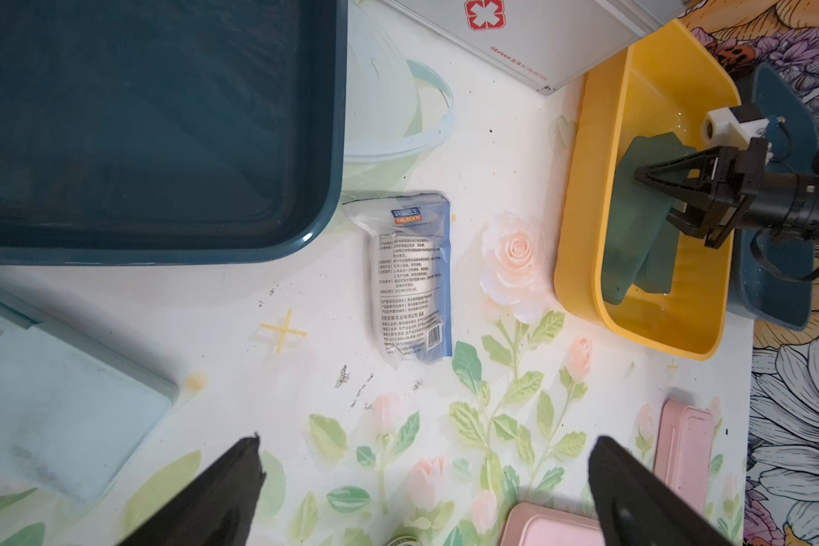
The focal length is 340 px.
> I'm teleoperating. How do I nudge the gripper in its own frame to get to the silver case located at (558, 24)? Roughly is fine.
right 11 centimeters, up 13 centimeters, forward 29 centimeters
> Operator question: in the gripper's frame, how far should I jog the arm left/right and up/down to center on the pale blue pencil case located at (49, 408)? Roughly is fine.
left 21 centimeters, down 6 centimeters
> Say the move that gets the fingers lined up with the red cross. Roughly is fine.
right 5 centimeters, up 14 centimeters
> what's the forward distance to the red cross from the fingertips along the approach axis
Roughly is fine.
about 30 centimeters
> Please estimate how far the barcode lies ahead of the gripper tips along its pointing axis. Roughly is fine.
about 17 centimeters
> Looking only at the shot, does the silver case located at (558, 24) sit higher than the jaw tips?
yes
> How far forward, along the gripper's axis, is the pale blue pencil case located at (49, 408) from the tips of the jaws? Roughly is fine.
about 7 centimeters
